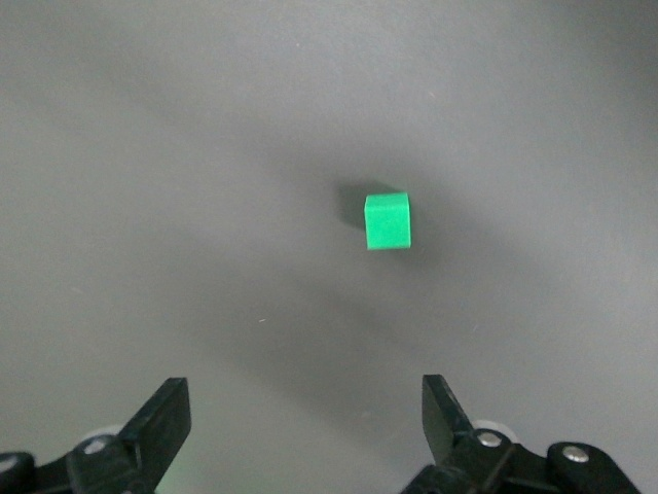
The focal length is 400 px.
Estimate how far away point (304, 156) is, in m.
0.338
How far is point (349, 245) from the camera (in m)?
0.366
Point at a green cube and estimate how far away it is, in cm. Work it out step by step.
Position in the image: (387, 210)
Endpoints: (386, 195), (388, 248)
Apparent size = sqrt((388 - 386)^2 + (248 - 195)^2) = 53 px
Physical size: about 4.4 cm
Distance = focal length * physical size / apparent size = 400 * 4.4 / 53 = 33.2 cm
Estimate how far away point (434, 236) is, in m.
0.351
